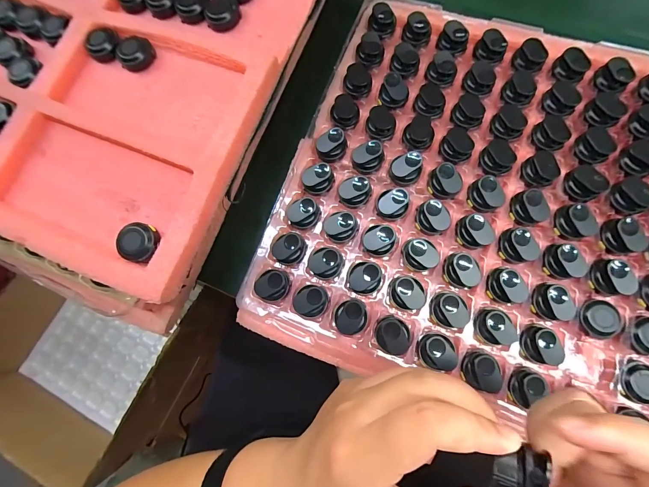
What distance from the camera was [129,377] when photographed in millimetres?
679

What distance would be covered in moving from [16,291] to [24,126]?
0.549 meters

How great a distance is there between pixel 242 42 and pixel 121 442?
0.674 m

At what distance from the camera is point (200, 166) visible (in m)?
0.229

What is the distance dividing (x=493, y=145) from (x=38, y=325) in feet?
3.183

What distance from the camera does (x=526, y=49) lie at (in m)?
0.281

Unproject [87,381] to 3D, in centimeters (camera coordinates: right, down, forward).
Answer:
(-54.3, 31.7, 68.5)

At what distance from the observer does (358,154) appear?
28.2cm

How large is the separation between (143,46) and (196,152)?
0.121m

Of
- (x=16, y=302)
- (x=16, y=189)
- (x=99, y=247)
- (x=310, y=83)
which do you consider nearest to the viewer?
(x=99, y=247)

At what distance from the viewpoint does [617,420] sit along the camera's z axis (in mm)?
124

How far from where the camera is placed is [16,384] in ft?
2.254

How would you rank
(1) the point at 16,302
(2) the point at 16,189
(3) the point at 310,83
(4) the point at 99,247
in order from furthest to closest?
1. (1) the point at 16,302
2. (3) the point at 310,83
3. (2) the point at 16,189
4. (4) the point at 99,247

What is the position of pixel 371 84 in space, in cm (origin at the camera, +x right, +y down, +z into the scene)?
(4.7, -16.1, 30.4)

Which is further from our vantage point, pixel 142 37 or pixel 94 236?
pixel 142 37

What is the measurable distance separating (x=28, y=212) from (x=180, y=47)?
0.188 metres

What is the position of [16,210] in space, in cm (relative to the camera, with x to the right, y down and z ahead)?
(-25.2, -2.7, 24.5)

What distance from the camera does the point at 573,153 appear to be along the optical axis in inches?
10.68

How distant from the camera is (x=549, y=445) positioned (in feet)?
0.464

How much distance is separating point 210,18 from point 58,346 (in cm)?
83.0

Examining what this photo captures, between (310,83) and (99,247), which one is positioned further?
(310,83)

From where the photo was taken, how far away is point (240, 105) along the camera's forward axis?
0.235 m
